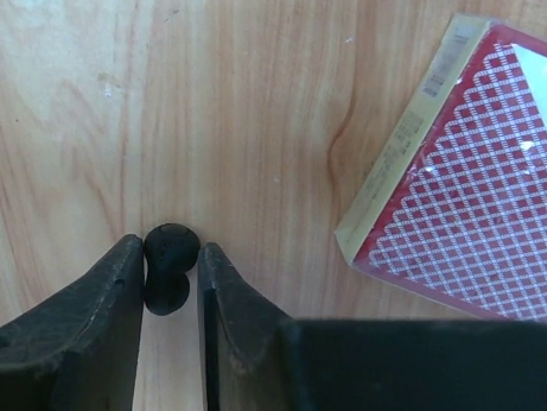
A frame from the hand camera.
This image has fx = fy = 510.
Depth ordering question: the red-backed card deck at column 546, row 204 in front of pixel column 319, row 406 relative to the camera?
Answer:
nope
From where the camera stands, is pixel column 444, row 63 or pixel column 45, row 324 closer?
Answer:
Measured from the camera, the closer of pixel column 444, row 63 and pixel column 45, row 324 is pixel column 45, row 324.
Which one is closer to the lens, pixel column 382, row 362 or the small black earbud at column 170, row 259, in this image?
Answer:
Between pixel column 382, row 362 and the small black earbud at column 170, row 259, the one closer to the camera is pixel column 382, row 362.
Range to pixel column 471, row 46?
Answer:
Looking through the camera, pixel column 471, row 46 is about 0.117m away.
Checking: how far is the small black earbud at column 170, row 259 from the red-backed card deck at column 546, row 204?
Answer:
The real-world distance between the small black earbud at column 170, row 259 and the red-backed card deck at column 546, row 204 is approximately 0.095m.
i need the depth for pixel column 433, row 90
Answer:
The depth at pixel column 433, row 90 is 0.127m.
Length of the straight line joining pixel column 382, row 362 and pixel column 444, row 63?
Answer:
Between pixel column 382, row 362 and pixel column 444, row 63, the distance is 0.107m.
